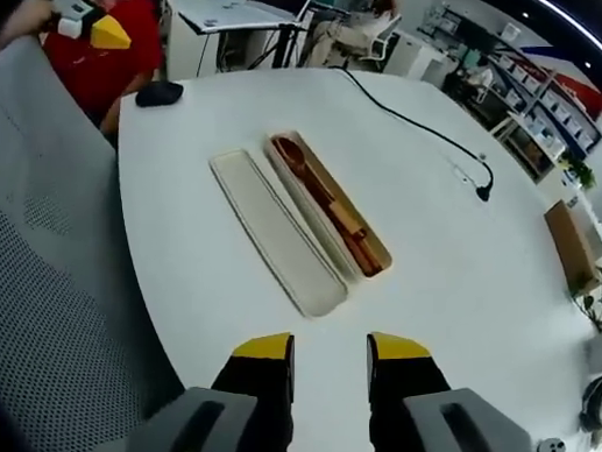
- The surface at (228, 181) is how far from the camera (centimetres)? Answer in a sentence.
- The surface at (228, 181) is at a depth of 30 cm.
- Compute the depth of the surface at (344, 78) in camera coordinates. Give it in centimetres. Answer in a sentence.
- Looking through the camera, the surface at (344, 78) is about 60 cm away.
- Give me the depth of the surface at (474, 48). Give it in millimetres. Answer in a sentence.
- In this image, the depth of the surface at (474, 48) is roughly 2451 mm.
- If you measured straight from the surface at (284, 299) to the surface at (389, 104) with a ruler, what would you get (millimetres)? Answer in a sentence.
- The distance from the surface at (284, 299) to the surface at (389, 104) is 573 mm.
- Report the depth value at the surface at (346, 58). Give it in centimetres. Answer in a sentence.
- Measured from the camera, the surface at (346, 58) is 216 cm away.
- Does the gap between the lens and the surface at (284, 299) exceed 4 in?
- Yes.
